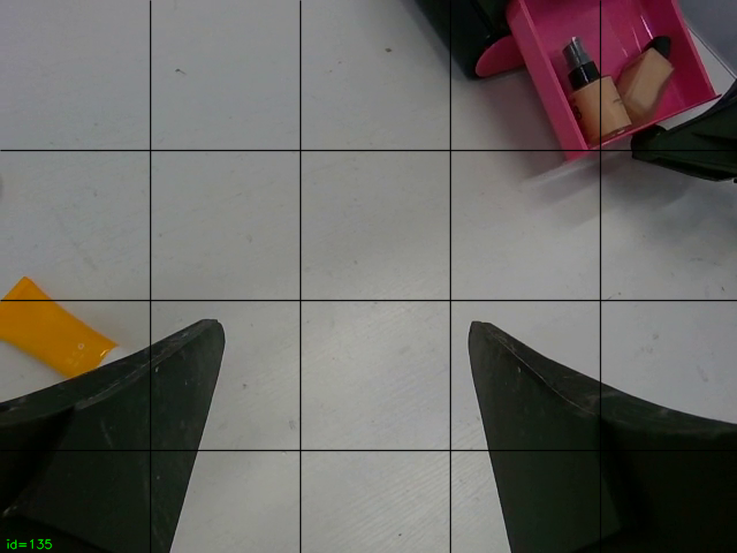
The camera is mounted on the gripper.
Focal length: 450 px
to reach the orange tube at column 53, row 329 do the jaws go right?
nope
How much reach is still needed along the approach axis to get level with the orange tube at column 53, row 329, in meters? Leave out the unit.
0.087
